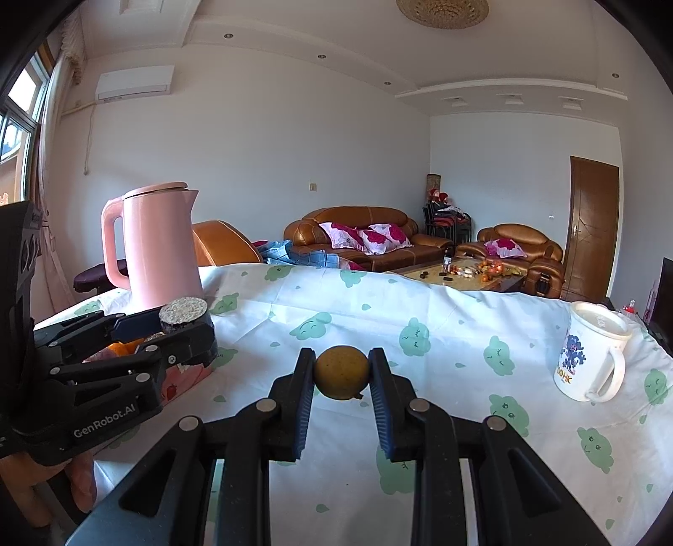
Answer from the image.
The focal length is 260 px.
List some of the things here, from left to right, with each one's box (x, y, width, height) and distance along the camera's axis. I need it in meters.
1. pink electric kettle: [101, 182, 102, 128]; 0.335 m
2. brown leather armchair: [192, 220, 72, 46]; 1.284 m
3. blue denim clothing: [257, 240, 82, 28]; 1.440 m
4. brown leather sofa: [284, 206, 170, 66]; 2.568 m
5. pink and white pillow: [320, 222, 47, 32]; 2.505 m
6. pink and white pillow: [358, 228, 39, 27]; 2.694 m
7. pink and white pillow: [368, 223, 45, 26]; 3.039 m
8. wooden coffee table: [390, 258, 135, 34]; 1.692 m
9. brown leather sofa: [456, 223, 108, 76]; 2.335 m
10. pink and white pillow: [485, 238, 42, 20]; 2.804 m

